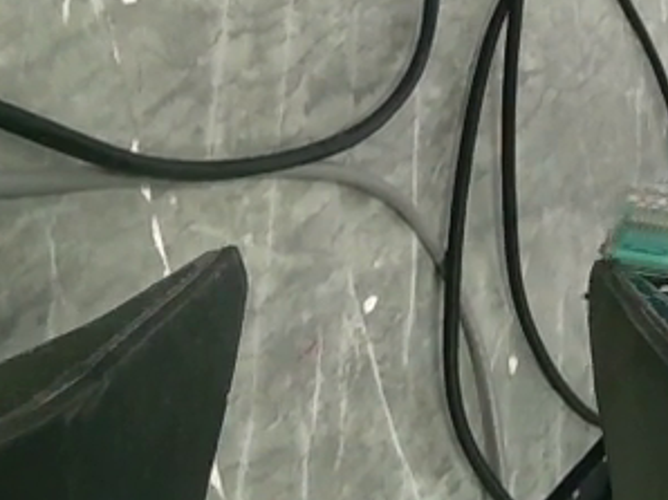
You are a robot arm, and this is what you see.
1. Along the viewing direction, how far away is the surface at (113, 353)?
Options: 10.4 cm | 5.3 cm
10.4 cm
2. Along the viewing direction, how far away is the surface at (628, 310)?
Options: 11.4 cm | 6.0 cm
11.4 cm
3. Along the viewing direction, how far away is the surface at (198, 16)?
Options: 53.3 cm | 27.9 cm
27.9 cm
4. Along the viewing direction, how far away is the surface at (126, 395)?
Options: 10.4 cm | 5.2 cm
10.4 cm
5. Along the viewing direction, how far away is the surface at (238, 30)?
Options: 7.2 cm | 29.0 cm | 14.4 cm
29.0 cm
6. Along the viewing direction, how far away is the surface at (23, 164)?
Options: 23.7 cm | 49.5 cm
23.7 cm
